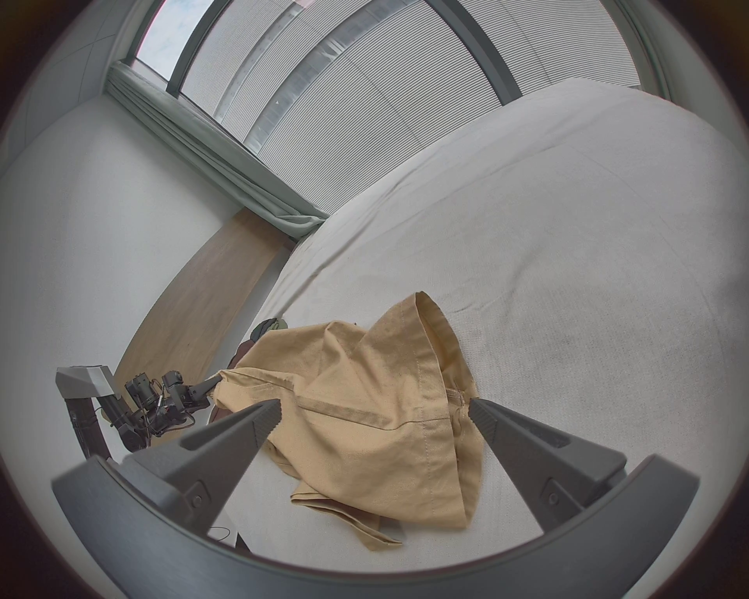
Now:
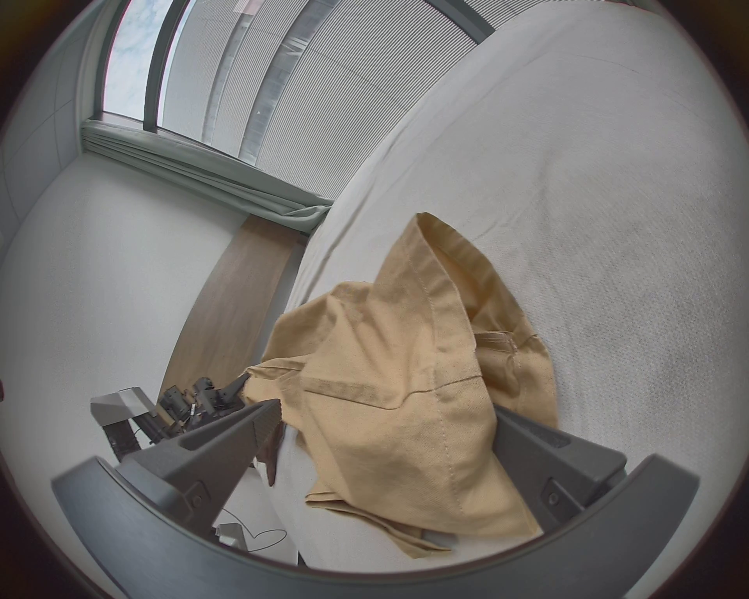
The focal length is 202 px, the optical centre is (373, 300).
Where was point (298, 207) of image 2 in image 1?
[293, 212]
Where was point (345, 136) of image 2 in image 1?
[355, 158]
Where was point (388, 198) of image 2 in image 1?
[385, 240]
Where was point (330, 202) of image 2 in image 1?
[325, 216]
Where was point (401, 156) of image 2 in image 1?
[404, 200]
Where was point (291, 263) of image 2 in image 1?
[274, 265]
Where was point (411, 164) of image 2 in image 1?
[412, 215]
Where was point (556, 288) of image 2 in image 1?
[500, 368]
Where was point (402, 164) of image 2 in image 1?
[404, 211]
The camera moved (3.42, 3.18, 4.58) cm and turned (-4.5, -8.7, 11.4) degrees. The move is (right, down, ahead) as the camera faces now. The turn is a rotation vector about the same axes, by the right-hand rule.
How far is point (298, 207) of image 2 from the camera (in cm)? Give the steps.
Match in image 1: (293, 212)
Lens distortion: too large to triangulate
Depth ~ 118.7 cm
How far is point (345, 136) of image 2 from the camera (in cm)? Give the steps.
Match in image 1: (355, 158)
Lens distortion: too large to triangulate
Depth ~ 91.6 cm
